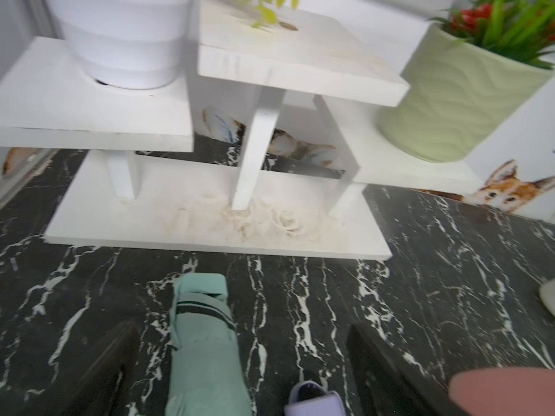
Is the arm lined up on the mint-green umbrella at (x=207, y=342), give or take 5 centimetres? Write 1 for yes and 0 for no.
0
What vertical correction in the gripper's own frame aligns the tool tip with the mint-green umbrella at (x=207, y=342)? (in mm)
down: 104 millimetres
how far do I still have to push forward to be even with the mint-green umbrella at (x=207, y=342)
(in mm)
67 millimetres
